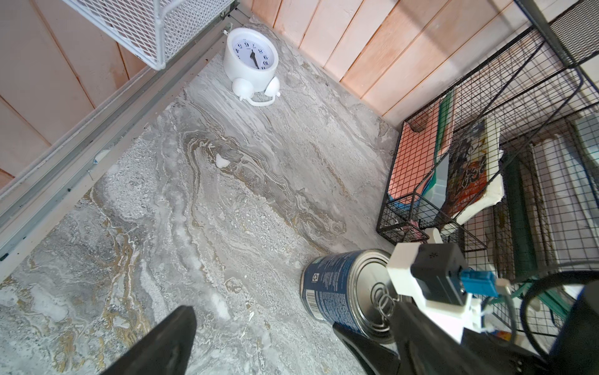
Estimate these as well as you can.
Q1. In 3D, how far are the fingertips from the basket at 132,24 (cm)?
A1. I estimate 23.8 cm.

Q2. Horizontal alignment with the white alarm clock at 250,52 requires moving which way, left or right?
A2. Left, that's it.

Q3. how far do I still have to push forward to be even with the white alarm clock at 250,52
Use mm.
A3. Close to 353 mm.

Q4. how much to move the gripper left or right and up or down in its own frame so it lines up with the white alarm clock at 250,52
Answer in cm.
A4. Move 7.3 cm to the left and 12.4 cm up.

